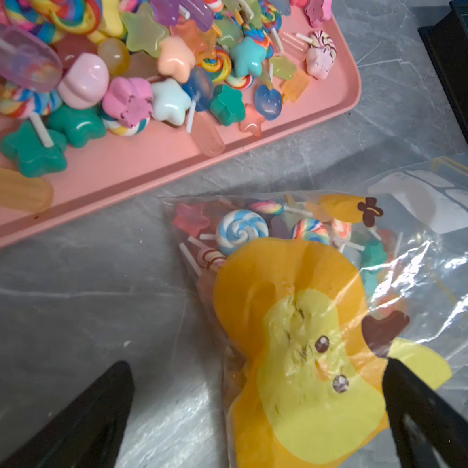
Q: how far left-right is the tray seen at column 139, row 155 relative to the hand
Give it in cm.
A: Left 6.4 centimeters
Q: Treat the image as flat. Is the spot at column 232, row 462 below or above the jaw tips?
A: Below
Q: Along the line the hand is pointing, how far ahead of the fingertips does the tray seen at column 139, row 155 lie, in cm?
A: 8.2 centimeters
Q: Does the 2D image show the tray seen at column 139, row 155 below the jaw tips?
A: No
